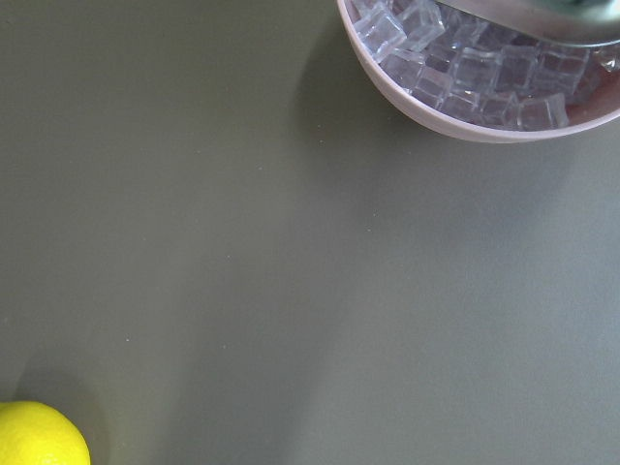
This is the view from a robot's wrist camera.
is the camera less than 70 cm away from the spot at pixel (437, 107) yes
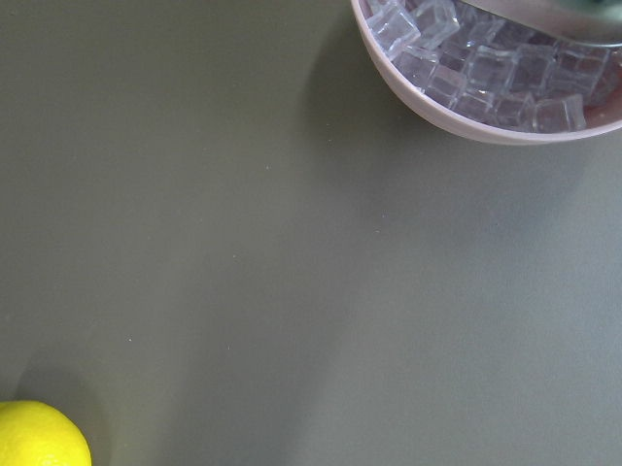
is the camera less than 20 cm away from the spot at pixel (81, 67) no
